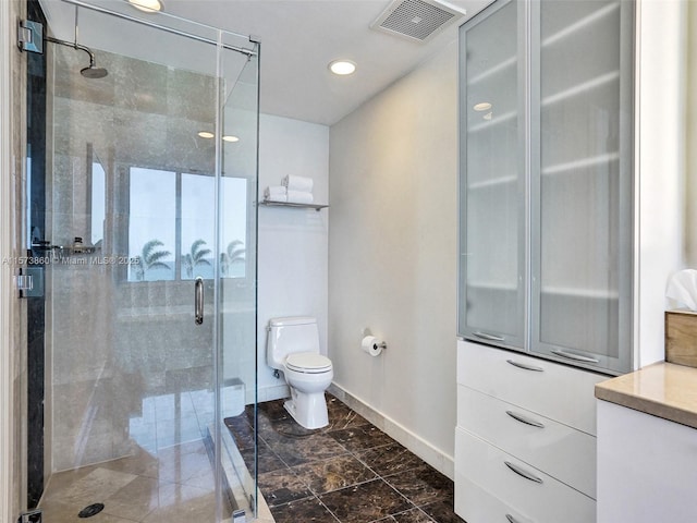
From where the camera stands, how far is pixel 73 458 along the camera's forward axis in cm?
206

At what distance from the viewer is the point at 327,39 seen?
6.99ft

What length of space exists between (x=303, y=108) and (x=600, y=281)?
8.62 feet

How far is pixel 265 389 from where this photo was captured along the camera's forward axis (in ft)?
10.9

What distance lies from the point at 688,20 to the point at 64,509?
343 cm

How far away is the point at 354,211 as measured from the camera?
3203 millimetres

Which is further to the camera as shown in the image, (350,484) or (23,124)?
(350,484)

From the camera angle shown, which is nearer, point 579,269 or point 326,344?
point 579,269

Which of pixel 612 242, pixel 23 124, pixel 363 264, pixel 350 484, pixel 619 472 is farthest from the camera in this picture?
pixel 363 264

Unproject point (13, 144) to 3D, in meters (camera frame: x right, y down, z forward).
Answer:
(-1.27, -0.44, 1.43)

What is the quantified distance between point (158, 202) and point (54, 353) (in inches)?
38.4

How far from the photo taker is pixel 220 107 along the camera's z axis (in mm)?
2342

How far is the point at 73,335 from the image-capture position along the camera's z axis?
2076 mm

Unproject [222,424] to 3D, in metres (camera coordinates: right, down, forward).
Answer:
(-0.74, 0.95, 2.21)

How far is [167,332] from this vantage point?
2.34m

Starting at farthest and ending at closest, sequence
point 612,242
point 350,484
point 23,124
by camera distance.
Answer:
point 350,484
point 23,124
point 612,242

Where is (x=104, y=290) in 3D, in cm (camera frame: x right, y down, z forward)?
(-138, 16, 214)

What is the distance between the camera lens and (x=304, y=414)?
2826mm

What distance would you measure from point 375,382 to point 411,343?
0.59 meters

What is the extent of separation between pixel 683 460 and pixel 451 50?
2117 millimetres

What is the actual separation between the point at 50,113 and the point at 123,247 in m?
0.74

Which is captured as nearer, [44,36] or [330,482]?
[44,36]

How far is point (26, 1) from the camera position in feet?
5.02
